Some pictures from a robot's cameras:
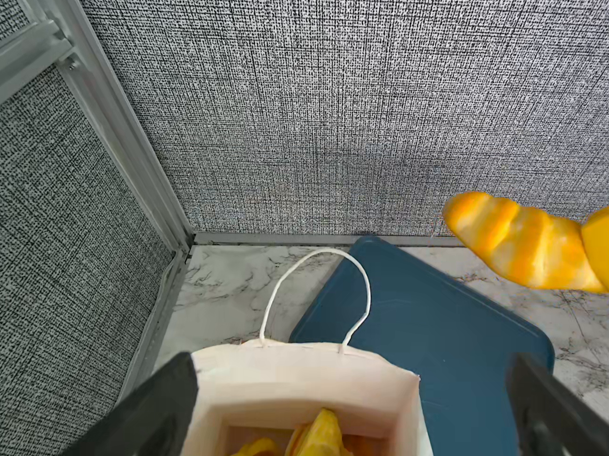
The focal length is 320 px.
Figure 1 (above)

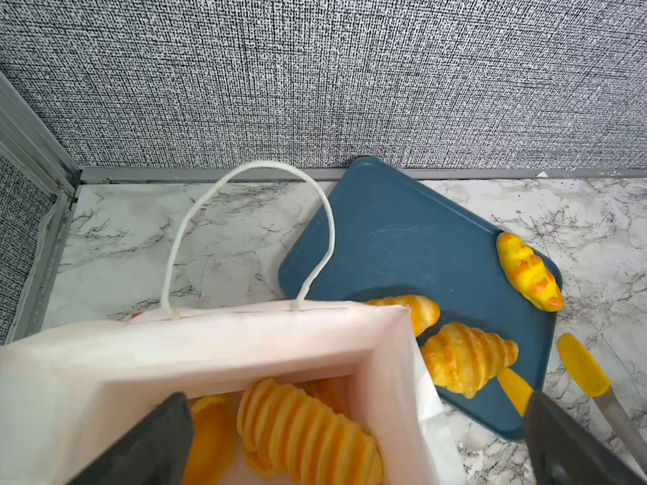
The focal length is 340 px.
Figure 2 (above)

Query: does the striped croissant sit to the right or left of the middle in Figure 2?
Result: Right
